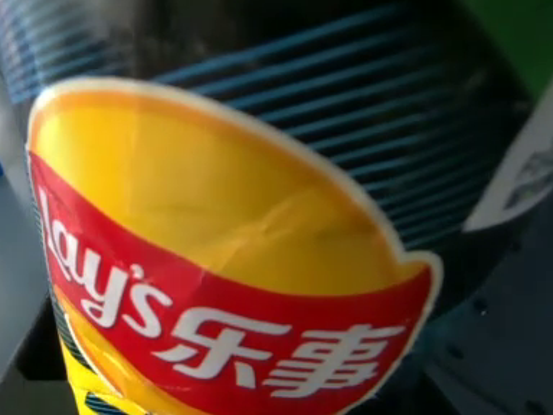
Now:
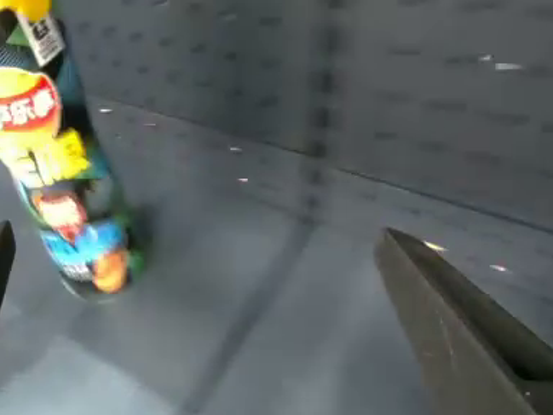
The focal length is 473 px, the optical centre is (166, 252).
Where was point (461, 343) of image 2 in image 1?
on the gripper
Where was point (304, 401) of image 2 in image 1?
out of view
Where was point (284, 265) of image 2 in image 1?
out of view
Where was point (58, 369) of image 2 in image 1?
out of view
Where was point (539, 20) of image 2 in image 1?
out of view
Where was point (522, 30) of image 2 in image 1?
out of view
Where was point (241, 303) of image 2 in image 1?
out of view
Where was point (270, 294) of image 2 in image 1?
out of view
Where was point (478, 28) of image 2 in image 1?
out of view
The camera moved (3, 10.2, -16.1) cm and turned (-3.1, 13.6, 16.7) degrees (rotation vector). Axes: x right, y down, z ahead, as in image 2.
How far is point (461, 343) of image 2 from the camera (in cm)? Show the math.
Match in image 1: it moves with the camera, so can't triangulate
Depth by eye ~ 8.6 cm
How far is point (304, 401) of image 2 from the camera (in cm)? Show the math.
Match in image 1: out of view, so can't triangulate
Depth by eye ~ 28.2 cm
